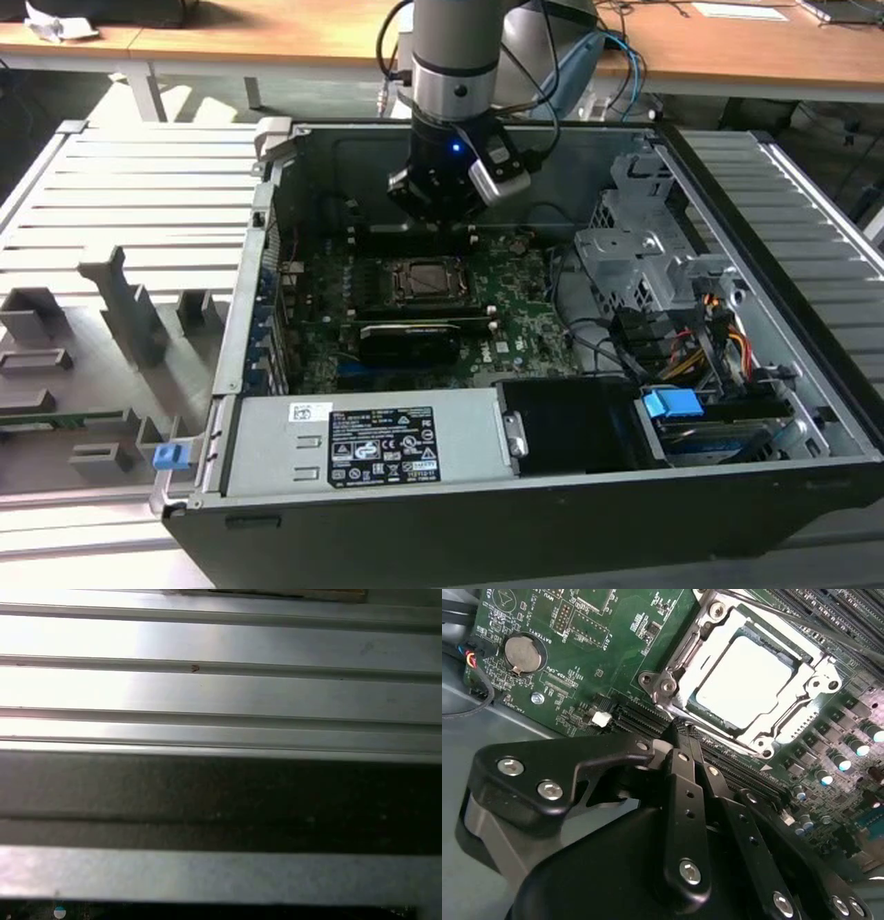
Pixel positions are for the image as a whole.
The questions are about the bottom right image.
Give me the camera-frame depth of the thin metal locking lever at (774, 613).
About 13.9 centimeters
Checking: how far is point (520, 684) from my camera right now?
About 16.6 centimeters
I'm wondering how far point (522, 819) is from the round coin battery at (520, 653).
About 12.0 centimeters
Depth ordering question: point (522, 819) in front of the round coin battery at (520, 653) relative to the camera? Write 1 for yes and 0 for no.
1
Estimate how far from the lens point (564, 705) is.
About 17.3 centimeters
